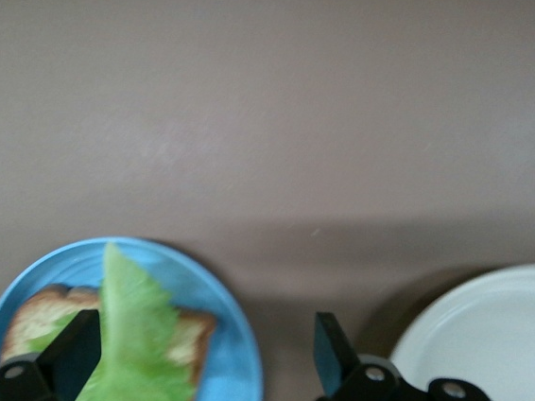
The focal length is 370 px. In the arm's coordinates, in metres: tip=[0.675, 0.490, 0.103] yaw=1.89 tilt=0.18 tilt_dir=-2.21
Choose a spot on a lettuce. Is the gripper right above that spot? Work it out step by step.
Lettuce: at (133, 346)
Spot straight below the gripper: (234, 274)
Error right in the picture ≈ -0.060 m
Error up in the picture ≈ -0.037 m
Picture right, in the arm's axes = (cos(yaw), sin(yaw)) = (cos(1.89), sin(1.89)) = (-0.314, 0.949)
Picture up, in the arm's axes = (-sin(yaw), cos(yaw)) = (-0.949, -0.314)
Move = error right · picture right + error up · picture up = -0.060 · (-0.314, 0.949) + (-0.037) · (-0.949, -0.314) = (0.054, -0.045) m
New position = tip + move = (0.675, 0.490) + (0.054, -0.045) = (0.729, 0.445) m
Length of the move = √(0.054² + (-0.045)²) = 0.070 m
Lined up (within 0.02 m)? 0.070 ≥ 0.02, so no
